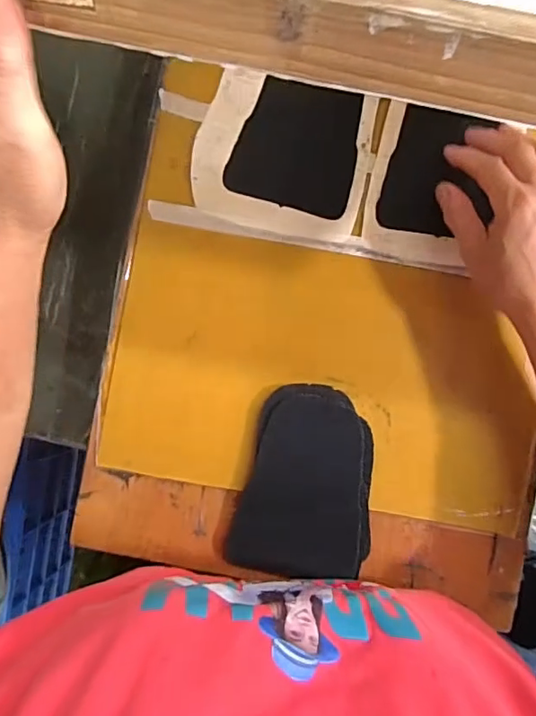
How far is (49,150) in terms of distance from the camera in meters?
0.234

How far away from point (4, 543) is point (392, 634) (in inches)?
20.93

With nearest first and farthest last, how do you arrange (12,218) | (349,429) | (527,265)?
1. (12,218)
2. (527,265)
3. (349,429)

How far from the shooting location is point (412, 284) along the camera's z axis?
1.389 ft

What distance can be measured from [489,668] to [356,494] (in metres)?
0.152

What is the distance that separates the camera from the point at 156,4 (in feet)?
0.682

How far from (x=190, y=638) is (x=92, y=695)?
47 mm

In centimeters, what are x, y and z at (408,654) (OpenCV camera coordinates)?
(7.2, 15.1, 25.9)

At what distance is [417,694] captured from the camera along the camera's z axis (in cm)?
24.0

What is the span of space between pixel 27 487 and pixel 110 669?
501 millimetres

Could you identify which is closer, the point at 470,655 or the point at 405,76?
the point at 405,76

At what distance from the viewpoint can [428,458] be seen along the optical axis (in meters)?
0.413

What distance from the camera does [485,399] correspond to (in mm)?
418

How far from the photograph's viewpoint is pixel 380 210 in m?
0.424

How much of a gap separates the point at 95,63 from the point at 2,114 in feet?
1.049

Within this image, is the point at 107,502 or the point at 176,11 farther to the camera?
the point at 107,502

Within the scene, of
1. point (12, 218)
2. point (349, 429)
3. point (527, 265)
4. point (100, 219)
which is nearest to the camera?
point (12, 218)

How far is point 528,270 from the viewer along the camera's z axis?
0.350m

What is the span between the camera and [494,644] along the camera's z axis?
1.009ft

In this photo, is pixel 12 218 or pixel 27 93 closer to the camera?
pixel 27 93

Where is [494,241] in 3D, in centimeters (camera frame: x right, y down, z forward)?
(15.6, -8.0, 35.8)

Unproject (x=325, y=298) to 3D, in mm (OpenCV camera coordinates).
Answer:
(44, -45, 399)

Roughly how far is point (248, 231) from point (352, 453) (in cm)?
19.4
